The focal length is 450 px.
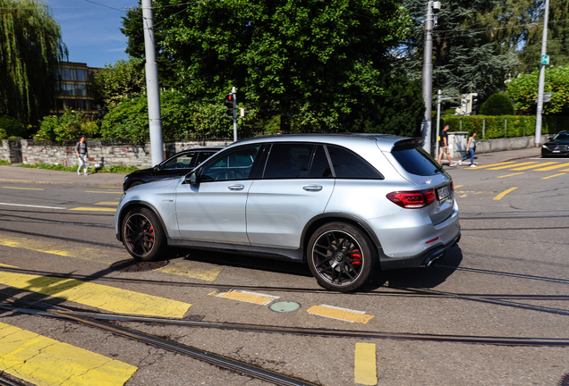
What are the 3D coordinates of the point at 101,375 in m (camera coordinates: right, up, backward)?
(-1.35, -1.35, -3.30)

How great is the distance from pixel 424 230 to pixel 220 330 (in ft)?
7.35

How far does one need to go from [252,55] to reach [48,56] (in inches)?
799

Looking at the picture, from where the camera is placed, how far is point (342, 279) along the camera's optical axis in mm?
4879

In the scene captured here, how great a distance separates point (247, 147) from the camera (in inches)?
223

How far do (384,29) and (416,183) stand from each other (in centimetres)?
1891

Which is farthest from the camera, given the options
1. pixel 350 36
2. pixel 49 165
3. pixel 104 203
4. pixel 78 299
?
pixel 49 165

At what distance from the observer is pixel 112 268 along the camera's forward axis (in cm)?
607

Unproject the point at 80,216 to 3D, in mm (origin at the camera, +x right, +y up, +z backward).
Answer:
(-4622, -538, -10109)

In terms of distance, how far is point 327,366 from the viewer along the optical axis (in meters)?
3.33

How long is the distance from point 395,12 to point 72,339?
21.9 meters

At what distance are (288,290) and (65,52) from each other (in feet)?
111

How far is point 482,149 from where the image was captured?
2845 centimetres

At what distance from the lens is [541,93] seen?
30.7 metres

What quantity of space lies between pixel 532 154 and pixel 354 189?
2757 cm

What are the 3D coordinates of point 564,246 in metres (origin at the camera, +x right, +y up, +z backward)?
(4.22, -0.80, -6.72)

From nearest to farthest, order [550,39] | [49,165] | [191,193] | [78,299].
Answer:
[78,299], [191,193], [49,165], [550,39]

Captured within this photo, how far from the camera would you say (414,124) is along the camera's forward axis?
67.1 feet

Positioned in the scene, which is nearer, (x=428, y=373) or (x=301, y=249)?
(x=428, y=373)

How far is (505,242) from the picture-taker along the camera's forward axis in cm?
702

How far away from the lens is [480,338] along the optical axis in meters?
3.72

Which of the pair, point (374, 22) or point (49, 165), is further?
point (49, 165)
